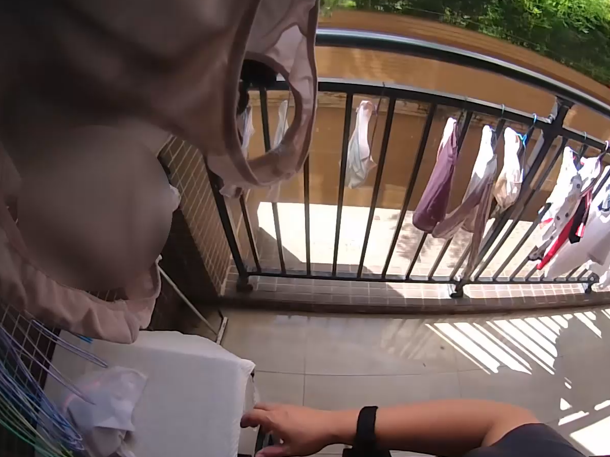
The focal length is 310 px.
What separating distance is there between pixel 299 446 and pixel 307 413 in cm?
5.0

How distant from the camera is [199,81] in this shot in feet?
0.477

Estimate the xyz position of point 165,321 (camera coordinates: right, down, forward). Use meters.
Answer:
(-0.716, 0.457, 1.423)

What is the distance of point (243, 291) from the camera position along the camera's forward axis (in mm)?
1643

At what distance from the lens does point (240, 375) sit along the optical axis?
0.619 meters

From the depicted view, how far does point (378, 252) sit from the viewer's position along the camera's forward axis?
5.924 ft

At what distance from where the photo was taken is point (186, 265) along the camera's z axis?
4.816ft

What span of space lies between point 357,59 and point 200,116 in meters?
4.356

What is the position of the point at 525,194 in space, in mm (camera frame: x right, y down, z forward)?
(854, -146, 1002)

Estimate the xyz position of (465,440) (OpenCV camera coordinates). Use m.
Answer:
(0.188, 0.255, 0.275)

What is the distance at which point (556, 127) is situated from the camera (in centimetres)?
76.1

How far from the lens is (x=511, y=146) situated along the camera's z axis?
0.946 m

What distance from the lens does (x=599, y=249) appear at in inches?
35.84

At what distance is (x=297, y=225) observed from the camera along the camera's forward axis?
106.42 inches
